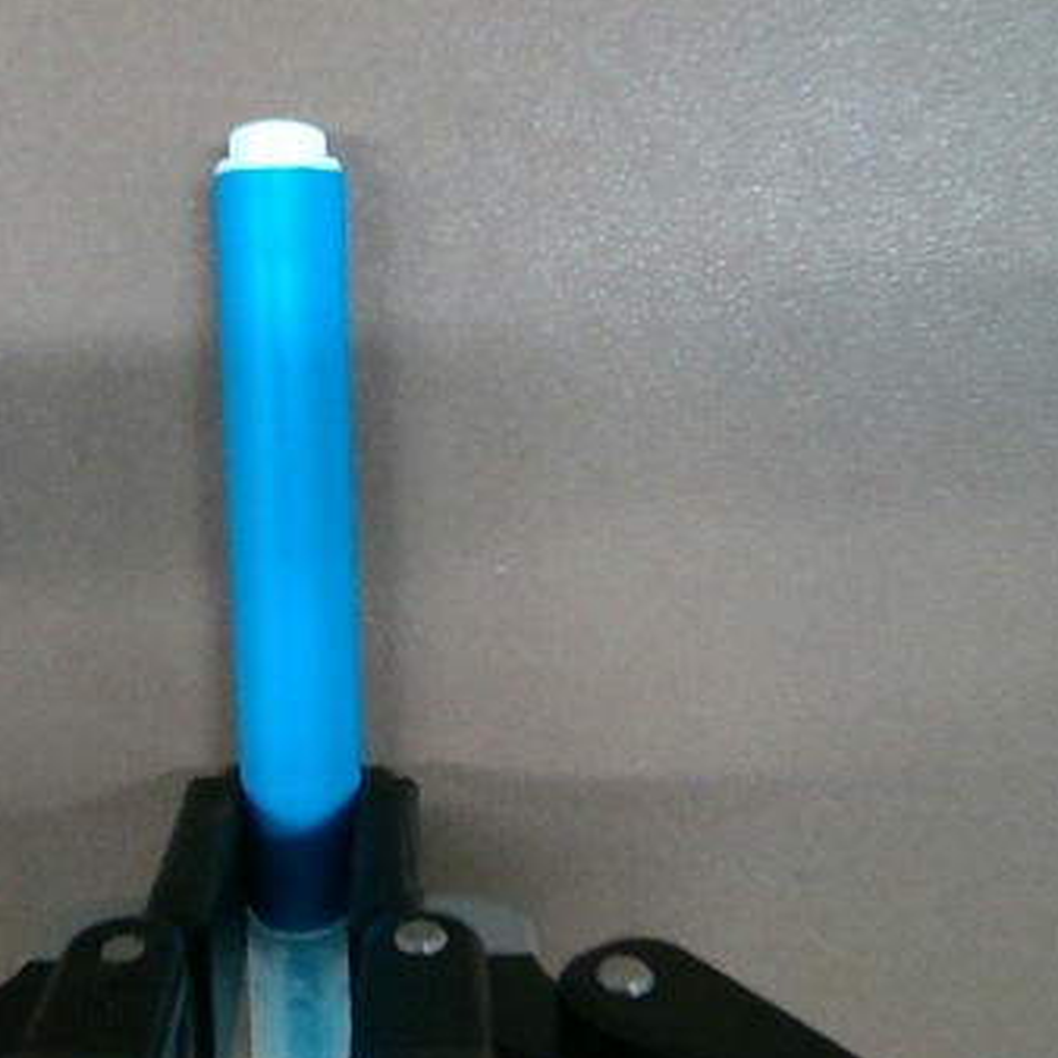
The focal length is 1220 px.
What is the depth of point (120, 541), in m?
0.157
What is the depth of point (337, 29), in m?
0.153
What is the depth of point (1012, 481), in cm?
15.8
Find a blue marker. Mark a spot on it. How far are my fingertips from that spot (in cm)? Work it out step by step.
Where the fingertips would meet: at (300, 846), depth ≈ 16.4 cm
Blue marker: at (280, 186), depth ≈ 13.6 cm
Ahead = object depth − fingertip depth = 13.6 − 16.4 = -2.8 cm
Right of the fingertips ≈ 0.0 cm
Down from the fingertips ≈ -8.4 cm
Total distance = √(ahead² + right² + down²) = √((-2.8)² + 0.0² + (-8.4)²) = 8.9 cm
